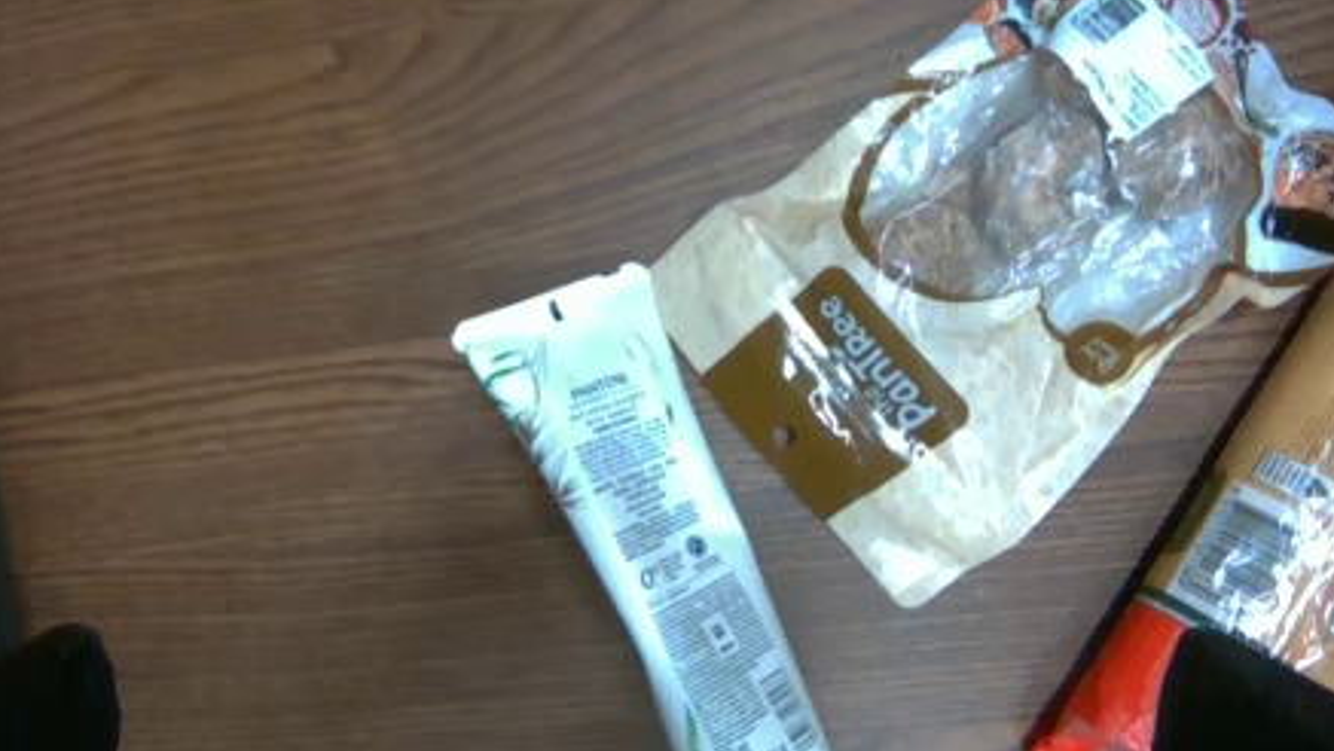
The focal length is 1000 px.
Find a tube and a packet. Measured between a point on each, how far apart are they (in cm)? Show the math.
Tube: at (572, 358), depth ≈ 34.4 cm
Packet: at (932, 303), depth ≈ 33.4 cm
Gap across the image ≈ 12.3 cm
Depth gap = 34.4 - 33.4 = 1.0 cm
Straight-line distance = √(gap across the image² + depth gap²) = √(12.3² + 1.0²) = 12.3 cm
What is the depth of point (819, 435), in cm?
34.8
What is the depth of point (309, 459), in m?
0.38
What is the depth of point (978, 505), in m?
0.34
